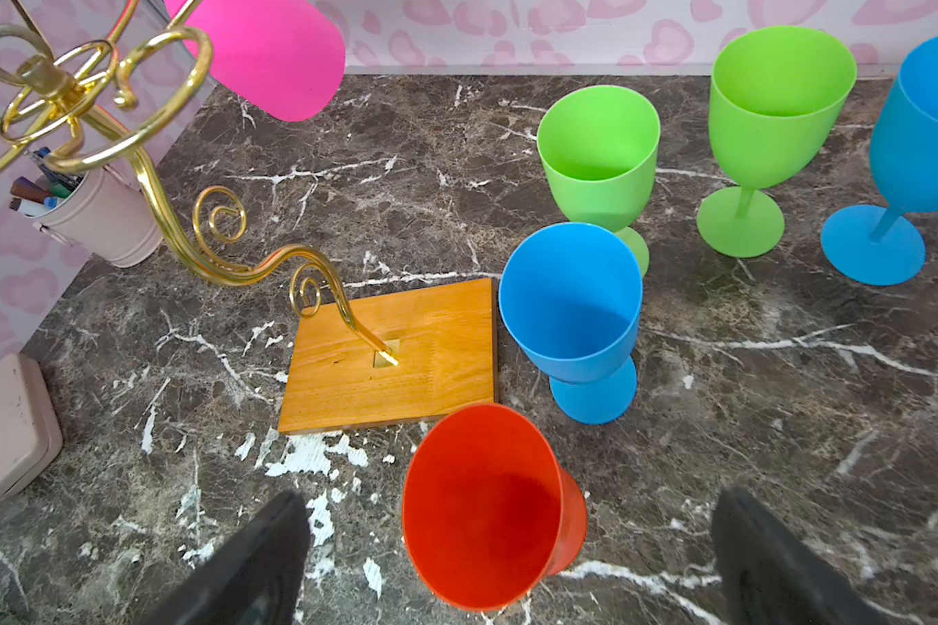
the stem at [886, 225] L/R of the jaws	Right.
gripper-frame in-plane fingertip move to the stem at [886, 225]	31.4 cm to the right; 6.1 cm down.
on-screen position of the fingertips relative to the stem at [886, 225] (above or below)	Below.
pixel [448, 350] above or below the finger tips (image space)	Above.
